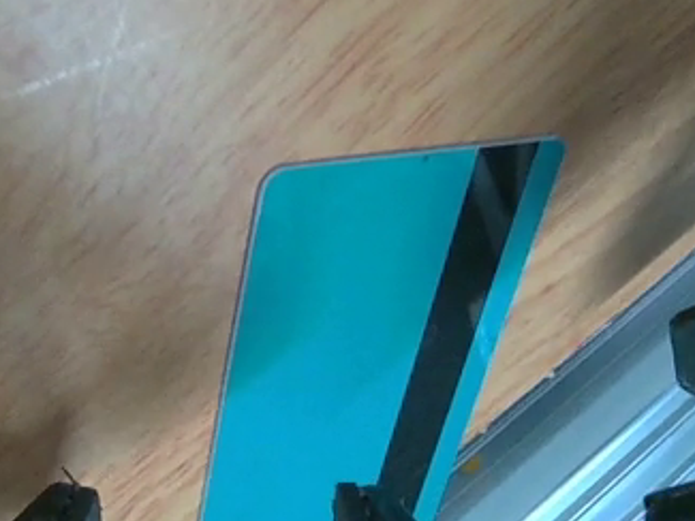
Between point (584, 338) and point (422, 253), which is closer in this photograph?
point (422, 253)

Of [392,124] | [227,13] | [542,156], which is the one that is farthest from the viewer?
[542,156]

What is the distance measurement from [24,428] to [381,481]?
2.80 inches

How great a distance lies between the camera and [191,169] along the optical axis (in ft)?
0.286

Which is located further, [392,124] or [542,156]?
[542,156]

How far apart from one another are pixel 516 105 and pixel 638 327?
95 mm

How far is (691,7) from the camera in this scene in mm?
131

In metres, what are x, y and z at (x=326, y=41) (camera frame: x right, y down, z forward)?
(-0.002, -0.024, 0.090)

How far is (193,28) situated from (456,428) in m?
0.095

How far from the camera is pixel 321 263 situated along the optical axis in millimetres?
108

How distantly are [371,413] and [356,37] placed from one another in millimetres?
63

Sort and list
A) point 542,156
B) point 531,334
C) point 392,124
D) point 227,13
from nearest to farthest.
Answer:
point 227,13
point 392,124
point 542,156
point 531,334

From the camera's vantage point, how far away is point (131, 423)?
0.330ft

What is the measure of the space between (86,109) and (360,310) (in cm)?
5.4

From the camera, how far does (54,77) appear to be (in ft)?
0.236

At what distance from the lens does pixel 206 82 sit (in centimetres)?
8.3

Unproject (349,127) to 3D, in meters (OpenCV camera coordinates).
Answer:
(0.000, -0.016, 0.099)

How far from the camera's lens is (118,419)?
99 millimetres

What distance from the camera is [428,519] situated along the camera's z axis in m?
0.164

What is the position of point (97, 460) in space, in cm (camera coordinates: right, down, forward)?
(-3.1, 2.5, 10.0)

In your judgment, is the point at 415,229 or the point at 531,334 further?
the point at 531,334

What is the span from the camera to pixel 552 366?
16.3 cm

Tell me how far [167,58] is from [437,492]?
0.354 feet
